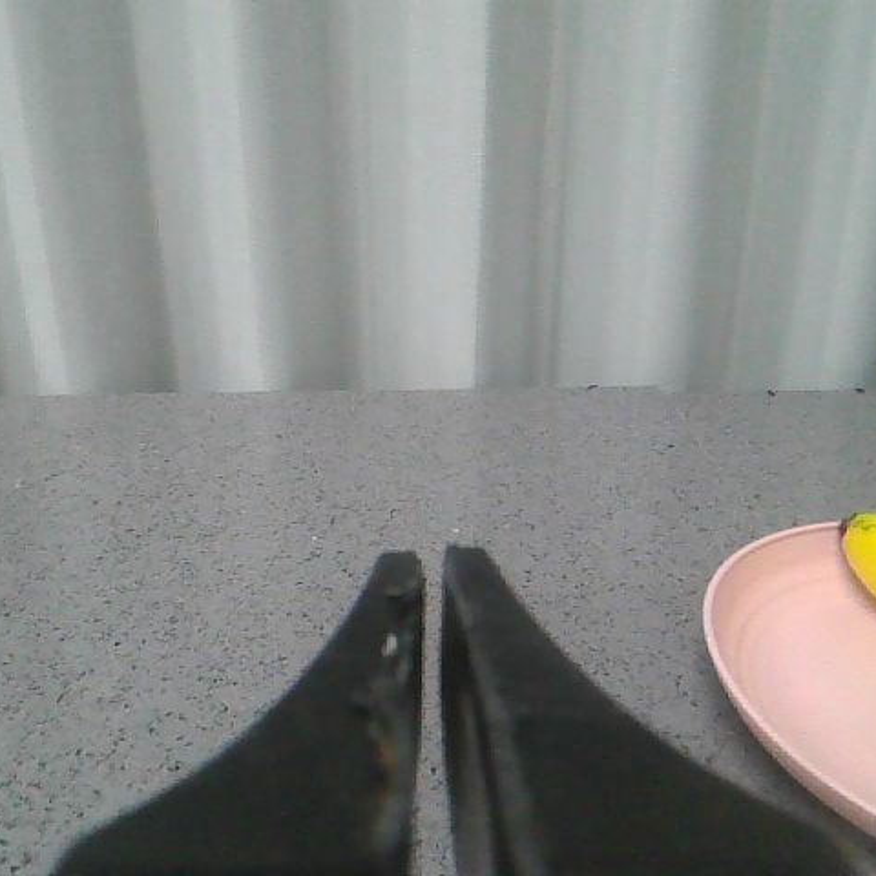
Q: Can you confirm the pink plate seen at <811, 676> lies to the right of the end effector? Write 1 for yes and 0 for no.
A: 1
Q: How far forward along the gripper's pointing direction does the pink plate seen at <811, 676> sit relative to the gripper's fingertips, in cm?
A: ~20.3 centimetres
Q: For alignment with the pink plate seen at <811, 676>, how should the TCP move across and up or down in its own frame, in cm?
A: 15.7 centimetres to the right; 15.9 centimetres down
